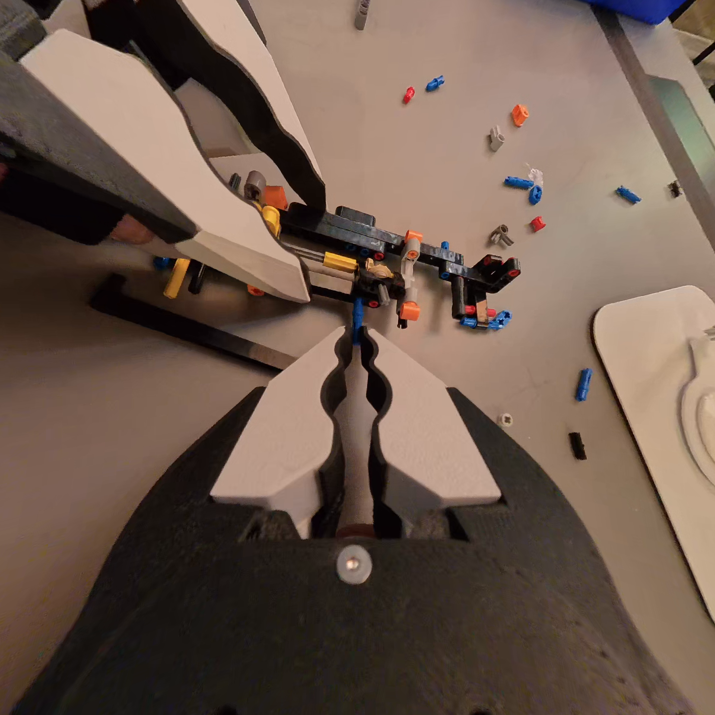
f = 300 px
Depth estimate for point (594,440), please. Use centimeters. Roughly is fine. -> 19 cm
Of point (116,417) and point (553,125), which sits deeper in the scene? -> point (553,125)
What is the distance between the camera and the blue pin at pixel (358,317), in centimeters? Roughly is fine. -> 15 cm
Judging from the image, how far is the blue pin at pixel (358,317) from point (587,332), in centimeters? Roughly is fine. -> 18 cm
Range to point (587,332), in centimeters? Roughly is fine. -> 21 cm
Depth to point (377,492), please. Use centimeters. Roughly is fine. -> 8 cm
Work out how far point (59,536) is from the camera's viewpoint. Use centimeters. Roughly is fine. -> 10 cm
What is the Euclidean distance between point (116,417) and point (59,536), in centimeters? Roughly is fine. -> 4 cm
